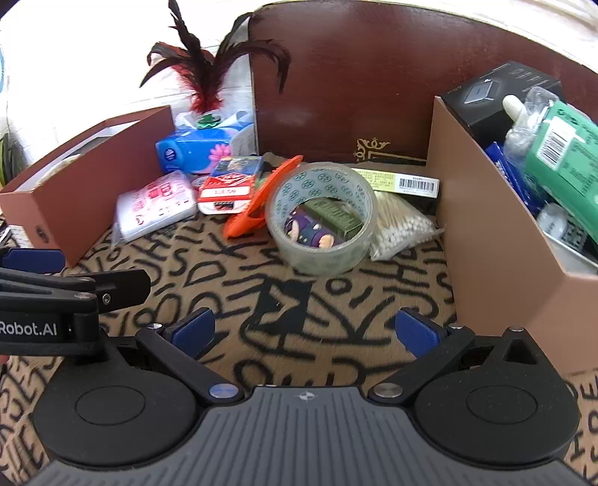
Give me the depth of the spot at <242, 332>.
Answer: The camera is 0.196 m from the spot at <242, 332>.
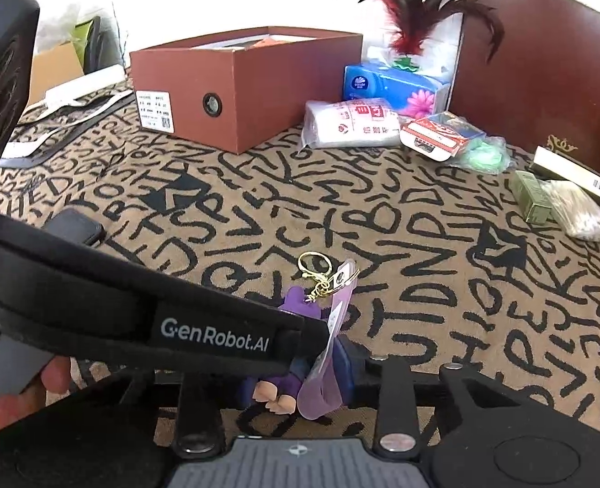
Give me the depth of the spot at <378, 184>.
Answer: The camera is 0.299 m from the spot at <378, 184>.
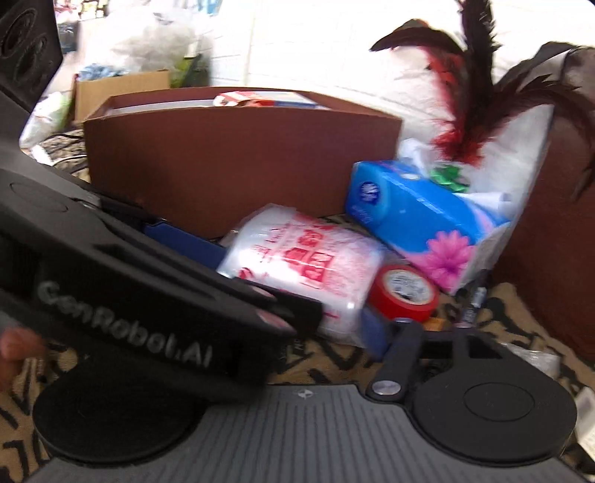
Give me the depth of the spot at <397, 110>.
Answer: The camera is 0.298 m from the spot at <397, 110>.
